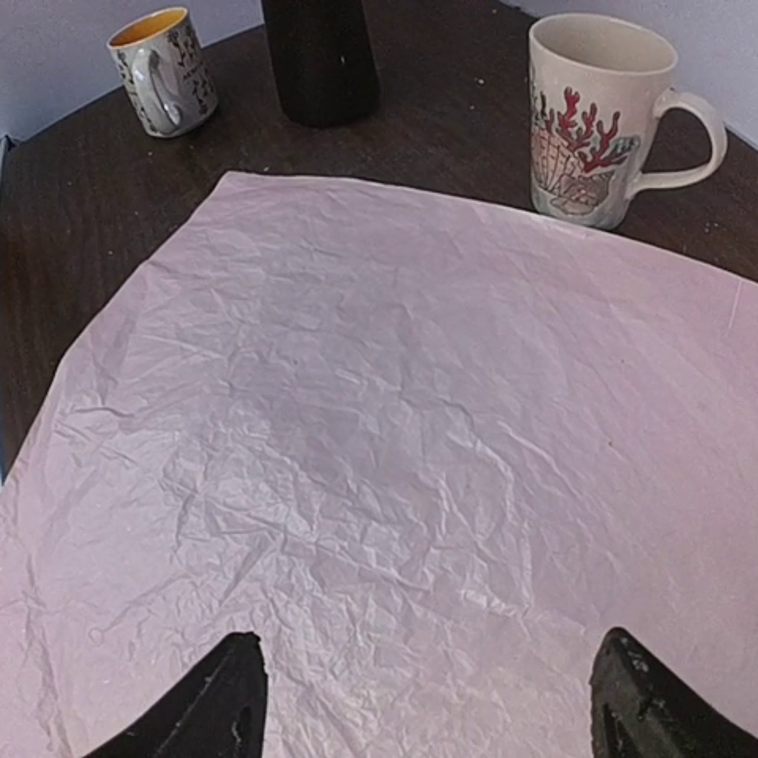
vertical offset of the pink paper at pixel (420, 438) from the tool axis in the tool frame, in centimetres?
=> Move 6.2 cm down.
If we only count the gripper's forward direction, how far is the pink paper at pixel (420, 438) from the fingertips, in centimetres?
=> Close to 19.3 cm.
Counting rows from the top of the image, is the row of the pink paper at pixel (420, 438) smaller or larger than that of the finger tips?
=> The row number is smaller for the pink paper at pixel (420, 438).
